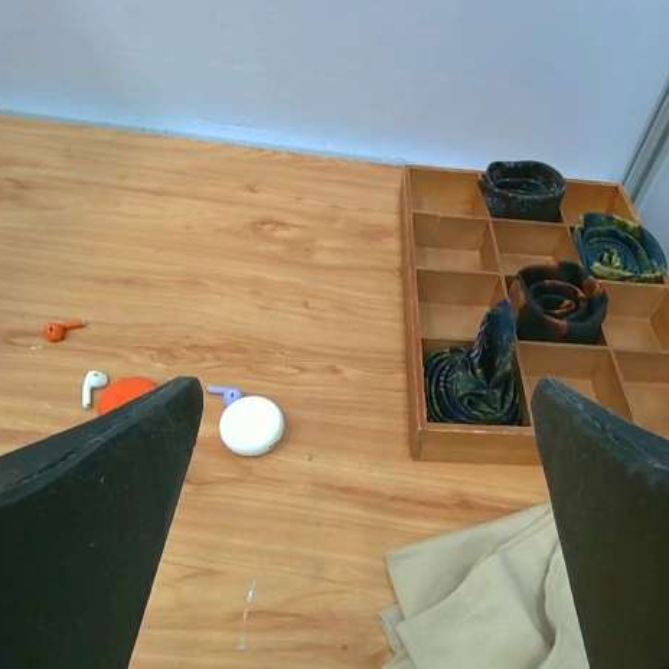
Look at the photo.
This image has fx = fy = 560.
Tell me whether the white earbud at 94,379 is left or right of the end effector. -> Left.
What is the depth gap between the gripper fingertips and the white earbud at 94,379, along the approach direction only? -> Roughly 0.176 m.
